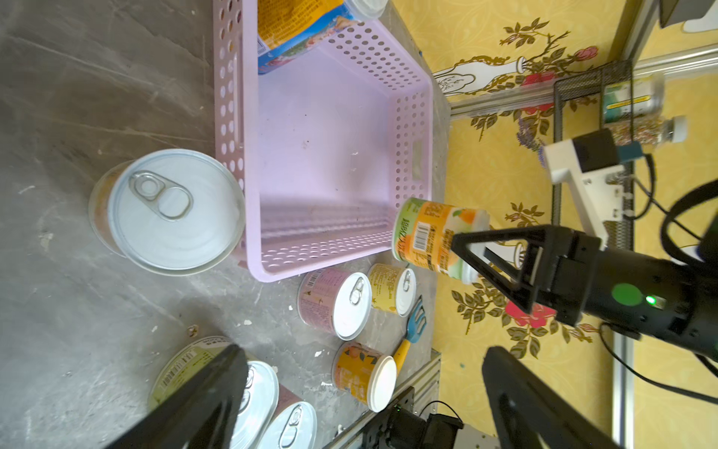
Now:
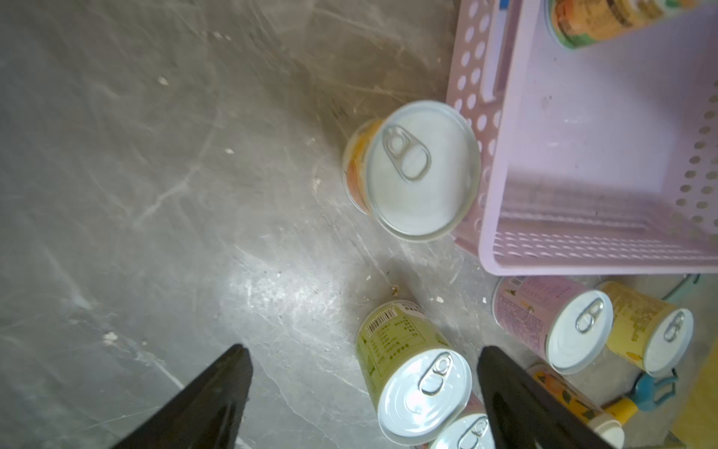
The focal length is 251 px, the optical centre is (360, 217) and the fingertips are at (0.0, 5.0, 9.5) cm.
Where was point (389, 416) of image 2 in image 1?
out of view
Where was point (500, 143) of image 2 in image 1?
[248, 180]
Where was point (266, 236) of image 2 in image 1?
out of view
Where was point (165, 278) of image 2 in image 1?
out of view
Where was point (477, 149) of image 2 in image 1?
[238, 185]
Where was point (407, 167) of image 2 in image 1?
[166, 207]
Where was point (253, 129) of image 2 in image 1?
out of view
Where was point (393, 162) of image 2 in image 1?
[147, 204]
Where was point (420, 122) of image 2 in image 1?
[173, 167]
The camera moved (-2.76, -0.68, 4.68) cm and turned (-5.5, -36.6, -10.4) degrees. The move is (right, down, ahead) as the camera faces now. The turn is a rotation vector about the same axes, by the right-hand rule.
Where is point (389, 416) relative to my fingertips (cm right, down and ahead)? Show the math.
Same point in image 1: out of view, so can't triangulate
Estimated depth ≈ 17.5 cm
Right of the camera ≈ 2.0 cm
Down from the camera ≈ 13.0 cm
From the fingertips = (right, down, depth) - fingertips = (2.0, 13.0, 17.5) - (0.0, 5.0, 9.5) = (2.0, 8.0, 8.0) cm
Between the fingers? no
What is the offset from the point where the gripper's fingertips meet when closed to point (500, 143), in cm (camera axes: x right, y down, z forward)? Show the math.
Same point in image 1: (248, 180)
Lens distortion: small
With the camera's turn undone = (248, 180) rotated by (5.5, 36.6, 10.4) degrees = (425, 153)
Parallax in x = 425 - 500 = -75 px
Pixels from centre = 425 - 360 = 65 px
Depth = (focal length × move right - pixels from centre × move ahead) / parallax = (251 × (-2.76) - 65 × 4.68) / (-75) = (-692.76 - 304.2) / (-75) = -996.96 / (-75) = 13.3 cm
Right of the camera ≈ 7.4 cm
Down from the camera ≈ -3.7 cm
From the fingertips = (right, down, depth) - fingertips = (7.4, -3.7, 13.3) - (0.0, 5.0, 9.5) = (7.4, -8.7, 3.8) cm
Between the fingers? no
